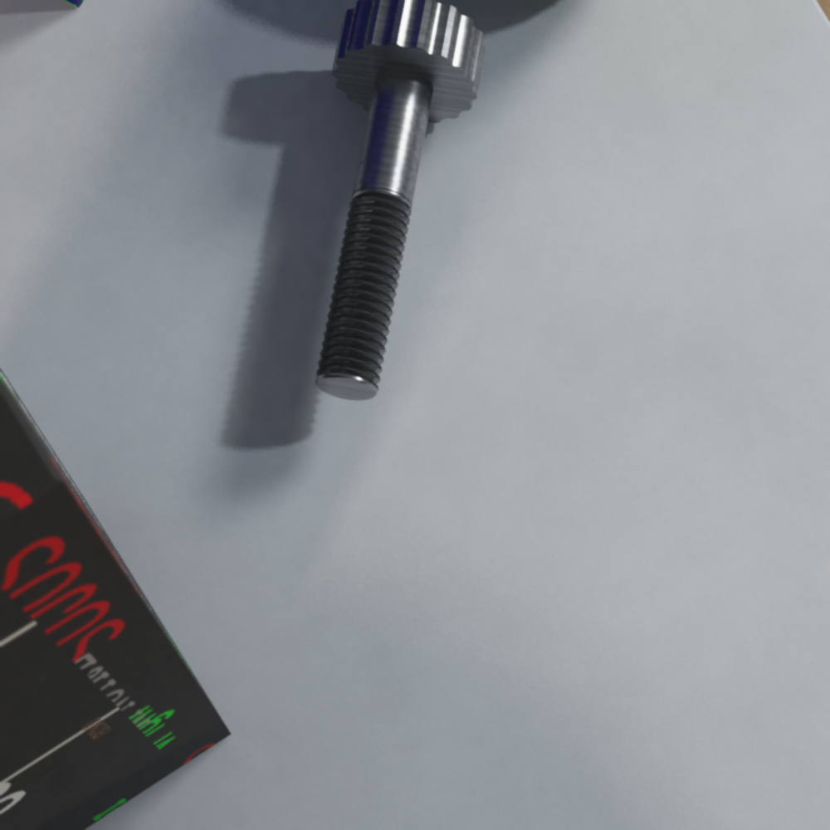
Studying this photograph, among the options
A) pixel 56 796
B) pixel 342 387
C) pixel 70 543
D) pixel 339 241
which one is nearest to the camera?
pixel 70 543

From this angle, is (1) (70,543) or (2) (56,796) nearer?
(1) (70,543)

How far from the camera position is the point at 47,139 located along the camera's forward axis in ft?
1.470

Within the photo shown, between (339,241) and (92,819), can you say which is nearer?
(92,819)

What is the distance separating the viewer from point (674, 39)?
459 millimetres

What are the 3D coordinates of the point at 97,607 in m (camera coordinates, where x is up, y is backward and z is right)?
(-0.030, -0.256, -0.049)

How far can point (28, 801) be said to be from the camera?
0.332 meters

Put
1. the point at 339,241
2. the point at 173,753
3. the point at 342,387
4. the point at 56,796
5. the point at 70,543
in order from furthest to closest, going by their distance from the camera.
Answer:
the point at 339,241 → the point at 342,387 → the point at 173,753 → the point at 56,796 → the point at 70,543

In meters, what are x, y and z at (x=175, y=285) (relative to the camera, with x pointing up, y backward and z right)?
(0.034, -0.433, -0.063)

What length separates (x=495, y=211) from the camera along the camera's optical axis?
0.441 meters

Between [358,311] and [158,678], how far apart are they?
123 mm

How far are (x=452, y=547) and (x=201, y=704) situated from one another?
8.6cm

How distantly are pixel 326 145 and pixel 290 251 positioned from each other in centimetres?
3.3

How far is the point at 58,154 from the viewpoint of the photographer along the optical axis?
447 millimetres

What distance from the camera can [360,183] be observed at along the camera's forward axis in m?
0.416

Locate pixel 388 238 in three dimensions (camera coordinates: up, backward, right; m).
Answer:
(0.044, -0.411, -0.006)

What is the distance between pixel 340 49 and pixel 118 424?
4.40 inches

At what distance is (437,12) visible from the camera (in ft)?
1.377

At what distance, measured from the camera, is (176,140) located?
44.8cm

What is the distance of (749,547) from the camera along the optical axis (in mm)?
409

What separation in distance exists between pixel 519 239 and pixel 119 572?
0.704ft

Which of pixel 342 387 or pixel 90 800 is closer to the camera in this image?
pixel 90 800
